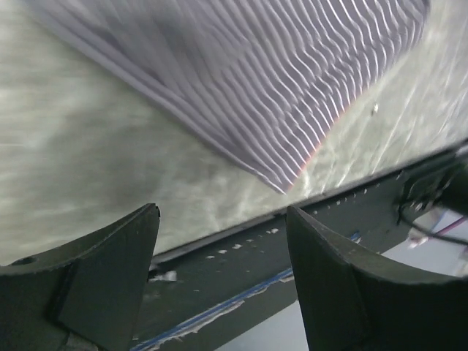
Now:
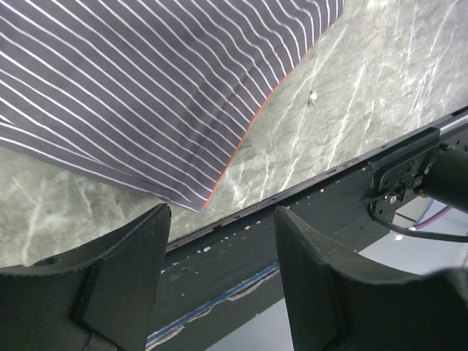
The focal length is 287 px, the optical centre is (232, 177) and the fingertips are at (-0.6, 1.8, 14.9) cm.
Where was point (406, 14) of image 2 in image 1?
[451, 48]
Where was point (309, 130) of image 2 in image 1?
[367, 136]
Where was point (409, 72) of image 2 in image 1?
[445, 97]
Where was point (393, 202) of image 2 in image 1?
[417, 209]
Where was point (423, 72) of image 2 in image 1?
[455, 98]
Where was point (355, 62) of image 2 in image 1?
[410, 82]
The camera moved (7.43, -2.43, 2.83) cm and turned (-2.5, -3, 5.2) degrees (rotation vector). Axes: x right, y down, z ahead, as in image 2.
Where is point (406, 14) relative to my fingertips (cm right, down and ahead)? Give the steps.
In image 1: (451, 48)
Lens distortion: small
With the camera's turn undone = (451, 48) rotated by (2.5, 3, -5.2) degrees = (467, 5)
Shift in x = 467 − 406 = 61 px
Pixels from centre = 467 − 232 = 235 px
Depth = (focal length × move right − pixels from centre × move ahead) ÷ shift = (287 × 7.43 − 235 × 2.83) ÷ 61 = (2132.41 − 665.05) ÷ 61 = 1467.36 ÷ 61 = 24.1 cm
Right of the camera ≈ 14.7 cm
Down from the camera ≈ -13.9 cm
From the fingertips = (right, down, depth) − fingertips = (14.7, -13.9, 24.1) − (-0.6, 1.8, 14.9) = (15.3, -15.7, 9.2) cm
Between the fingers? no
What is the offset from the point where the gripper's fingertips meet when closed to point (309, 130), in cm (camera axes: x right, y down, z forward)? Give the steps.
In image 1: (367, 136)
Lens distortion: small
With the camera's turn undone = (367, 136) rotated by (2.5, 3, -5.2) degrees = (382, 109)
Shift in x = 382 − 309 = 73 px
Pixels from centre = 382 − 232 = 150 px
Depth = (focal length × move right − pixels from centre × move ahead) ÷ shift = (287 × 7.43 − 150 × 2.83) ÷ 73 = (2132.41 − 424.5) ÷ 73 = 1707.91 ÷ 73 = 23.4 cm
Right of the camera = (x − centre x) × depth ÷ focal length = (309 − 232) × 23.4 ÷ 287 = 6.3 cm
Down from the camera = (y − centre y) × depth ÷ focal length = (130 − 177) × 23.4 ÷ 287 = -3.8 cm
From the fingertips = (right, down, depth) − fingertips = (6.3, -3.8, 23.4) − (-0.6, 1.8, 14.9) = (6.9, -5.6, 8.5) cm
Between the fingers? no
